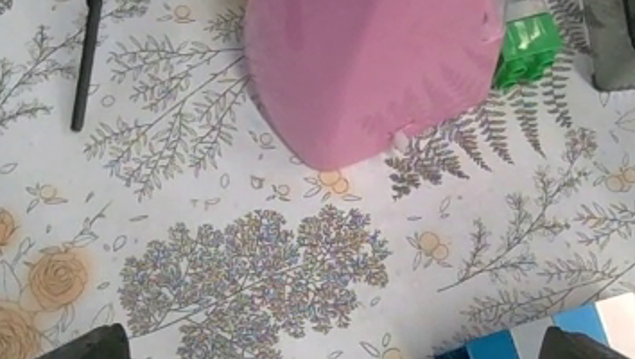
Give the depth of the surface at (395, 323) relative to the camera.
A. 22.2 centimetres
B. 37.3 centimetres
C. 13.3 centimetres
B

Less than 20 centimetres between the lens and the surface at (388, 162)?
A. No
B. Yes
A

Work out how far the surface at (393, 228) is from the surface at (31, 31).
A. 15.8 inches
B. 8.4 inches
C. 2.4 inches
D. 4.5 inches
B

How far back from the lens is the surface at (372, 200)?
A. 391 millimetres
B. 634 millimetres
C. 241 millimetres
A

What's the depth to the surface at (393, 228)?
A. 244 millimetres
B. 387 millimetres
B

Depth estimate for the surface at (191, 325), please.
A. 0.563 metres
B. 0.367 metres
B

